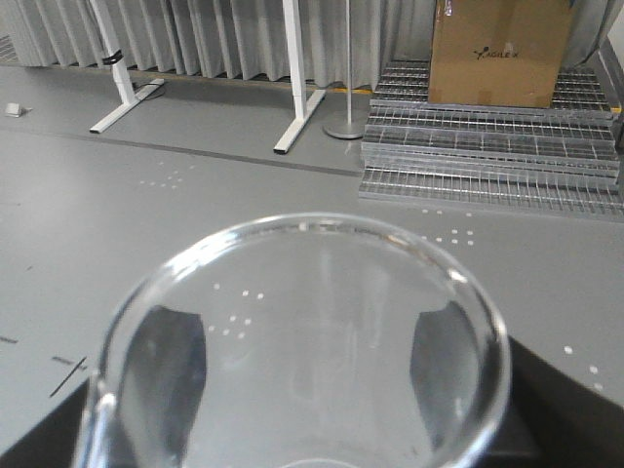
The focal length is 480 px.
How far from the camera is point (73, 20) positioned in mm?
3108

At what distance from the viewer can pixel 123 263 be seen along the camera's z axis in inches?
68.22

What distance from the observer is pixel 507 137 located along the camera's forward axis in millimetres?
1964

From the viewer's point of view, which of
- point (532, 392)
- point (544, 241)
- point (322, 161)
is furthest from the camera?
point (322, 161)

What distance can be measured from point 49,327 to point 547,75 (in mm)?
2010

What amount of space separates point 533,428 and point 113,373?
8.6cm

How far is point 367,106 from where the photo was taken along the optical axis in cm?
254.3

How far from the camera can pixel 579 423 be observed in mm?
80

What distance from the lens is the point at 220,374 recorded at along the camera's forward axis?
0.441 feet

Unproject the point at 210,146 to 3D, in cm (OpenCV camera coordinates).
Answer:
(-49.8, -34.7, 236.4)

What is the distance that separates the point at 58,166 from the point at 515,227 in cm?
204.2

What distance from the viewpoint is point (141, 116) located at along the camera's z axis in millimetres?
2676

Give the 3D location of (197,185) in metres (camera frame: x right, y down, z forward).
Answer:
(-0.498, -0.138, 2.099)

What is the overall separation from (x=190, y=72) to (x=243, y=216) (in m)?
1.487

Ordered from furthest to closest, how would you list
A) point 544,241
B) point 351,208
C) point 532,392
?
point 351,208 → point 544,241 → point 532,392

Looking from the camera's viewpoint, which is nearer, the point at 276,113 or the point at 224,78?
the point at 276,113

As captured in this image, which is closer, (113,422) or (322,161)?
(113,422)

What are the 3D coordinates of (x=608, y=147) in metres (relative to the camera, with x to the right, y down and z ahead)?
(1.148, -0.269, 1.874)

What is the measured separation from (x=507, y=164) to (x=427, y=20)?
1.025 meters

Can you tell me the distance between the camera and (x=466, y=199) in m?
1.886

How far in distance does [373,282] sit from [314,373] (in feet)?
0.106

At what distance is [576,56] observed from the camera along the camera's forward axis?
2341mm

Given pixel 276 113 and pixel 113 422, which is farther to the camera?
pixel 276 113
